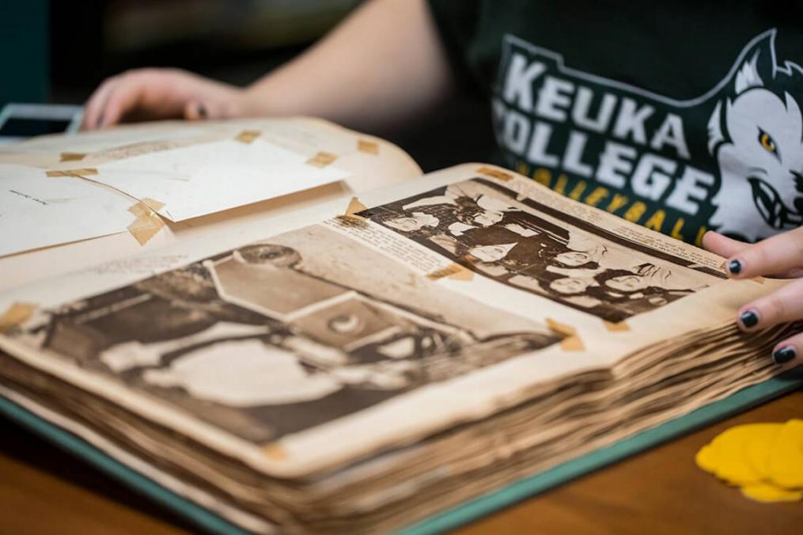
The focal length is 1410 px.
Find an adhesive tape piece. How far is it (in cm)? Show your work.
Location: (73, 172)
Edges: (47, 174), (97, 171)
Size in the image = √((97 - 47)² + (174 - 171)²) = 50 px
True size ≈ 3.2 cm
Distance from the camera = focal length · true size / size in the image = 1410 · 3.2 / 50 = 90.2 cm
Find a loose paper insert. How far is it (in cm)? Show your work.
Location: (214, 176)
Edges: (96, 179), (343, 172)
Size in the image = √((343 - 96)² + (179 - 172)²) = 247 px
True size ≈ 15.7 cm
Distance from the camera = focal length · true size / size in the image = 1410 · 15.7 / 247 = 89.6 cm
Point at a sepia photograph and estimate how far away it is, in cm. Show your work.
Location: (284, 335)
Edges: (23, 335), (557, 335)
Size in the image = 557 - 23 = 534 px
True size ≈ 26.8 cm
Distance from the camera = focal length · true size / size in the image = 1410 · 26.8 / 534 = 70.8 cm
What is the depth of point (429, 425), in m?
0.653
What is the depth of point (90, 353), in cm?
69.4
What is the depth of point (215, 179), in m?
0.887
